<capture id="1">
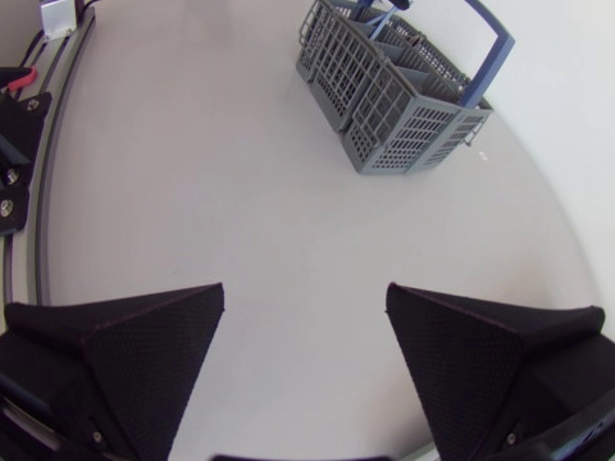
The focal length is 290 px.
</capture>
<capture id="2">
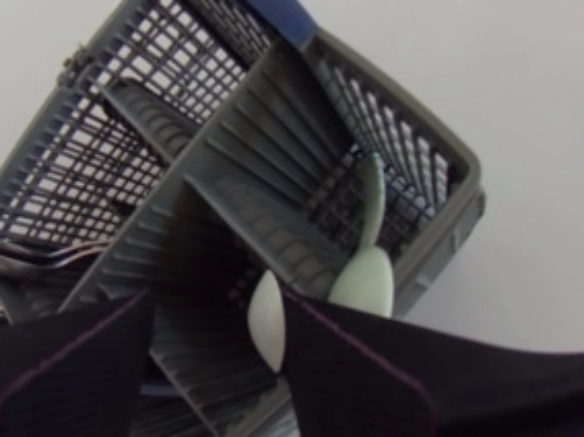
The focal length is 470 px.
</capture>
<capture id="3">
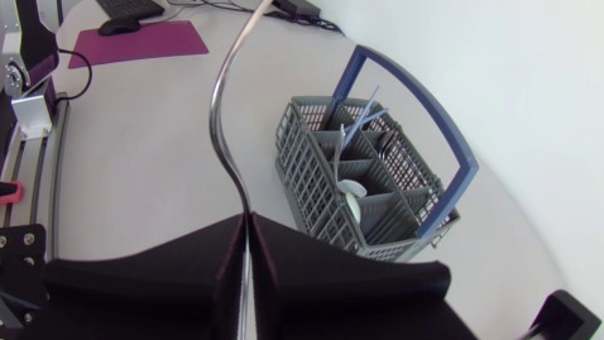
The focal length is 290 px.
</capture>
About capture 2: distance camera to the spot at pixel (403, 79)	24.5 cm.
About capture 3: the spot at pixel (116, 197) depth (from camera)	31.4 cm.
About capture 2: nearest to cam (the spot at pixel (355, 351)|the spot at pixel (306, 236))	The spot at pixel (355, 351).
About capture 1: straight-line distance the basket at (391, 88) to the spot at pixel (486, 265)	24.1 cm.
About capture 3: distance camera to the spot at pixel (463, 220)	48.0 cm.
